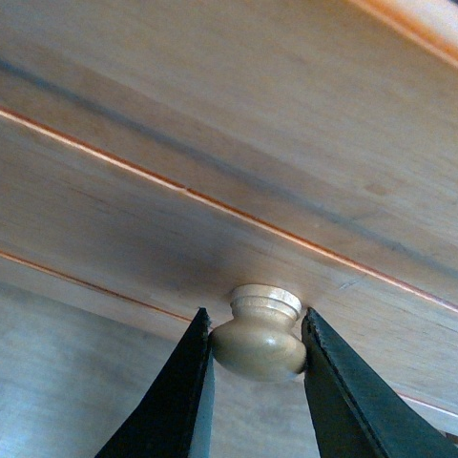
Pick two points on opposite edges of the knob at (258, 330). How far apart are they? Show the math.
Physical size ≈ 2.1 cm
Edges: (258, 284), (258, 380)
Size in pixels = 380 - 284 = 96 px
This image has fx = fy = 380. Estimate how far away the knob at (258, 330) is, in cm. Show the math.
Depth = focal length × physical size / size in pixels = 380 × 2.1 / 96 = 8.3 cm
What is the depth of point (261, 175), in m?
0.060
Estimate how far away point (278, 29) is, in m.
0.048
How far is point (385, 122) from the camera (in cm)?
5.5
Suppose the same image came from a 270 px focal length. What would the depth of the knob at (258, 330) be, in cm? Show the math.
Depth = focal length × physical size / size in pixels = 270 × 2.1 / 96 = 5.9 cm
